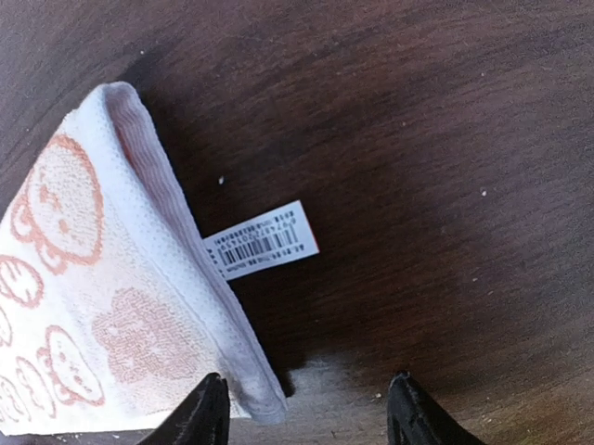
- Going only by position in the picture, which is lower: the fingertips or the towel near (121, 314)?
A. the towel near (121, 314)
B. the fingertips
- B.
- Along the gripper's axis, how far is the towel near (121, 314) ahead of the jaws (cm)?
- 1.6 centimeters
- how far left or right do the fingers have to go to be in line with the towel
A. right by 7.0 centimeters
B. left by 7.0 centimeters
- B.
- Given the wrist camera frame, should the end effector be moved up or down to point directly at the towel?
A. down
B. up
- B.
